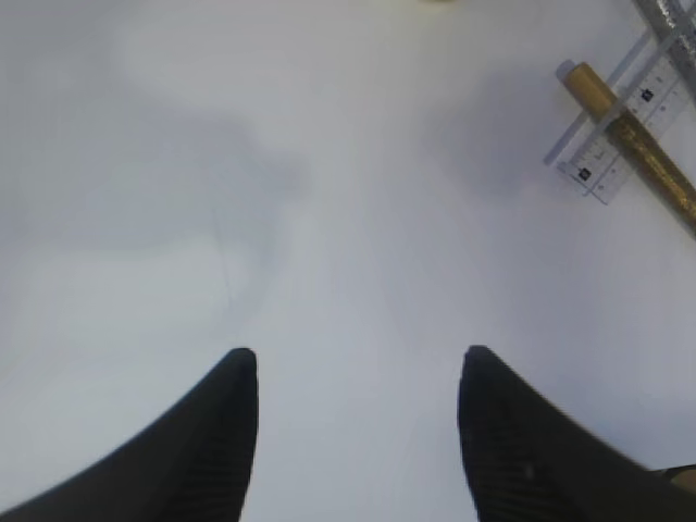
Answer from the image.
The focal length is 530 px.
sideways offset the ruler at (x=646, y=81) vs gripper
right 14.6 cm
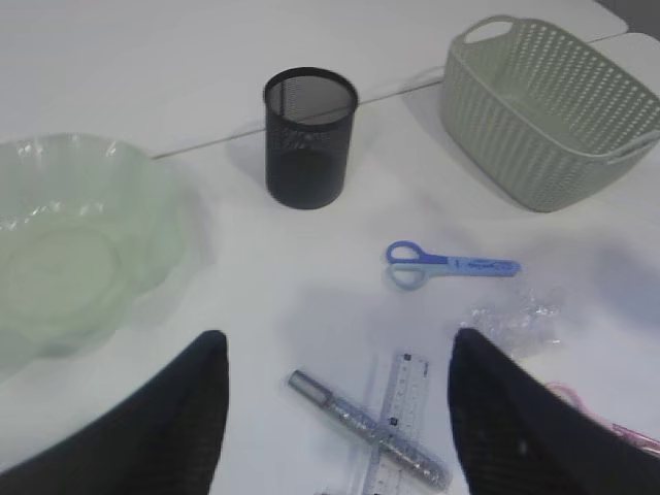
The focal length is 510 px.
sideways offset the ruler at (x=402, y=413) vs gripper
right 4.8 cm
